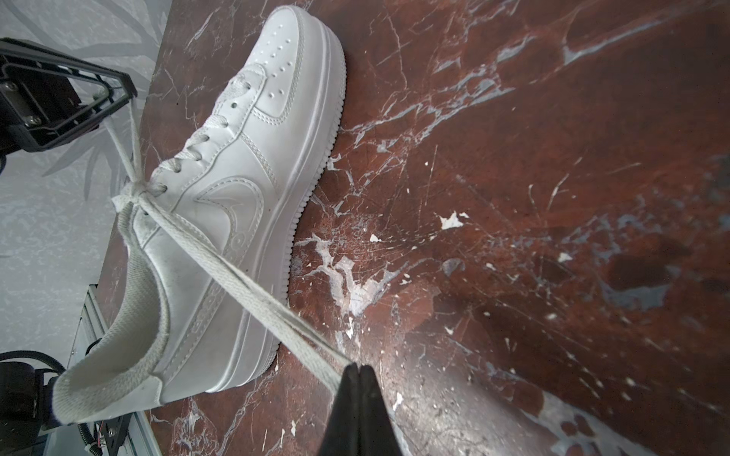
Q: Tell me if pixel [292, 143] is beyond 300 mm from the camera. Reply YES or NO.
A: NO
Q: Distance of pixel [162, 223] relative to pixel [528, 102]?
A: 200 mm
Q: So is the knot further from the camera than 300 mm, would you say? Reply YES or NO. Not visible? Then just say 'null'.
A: NO
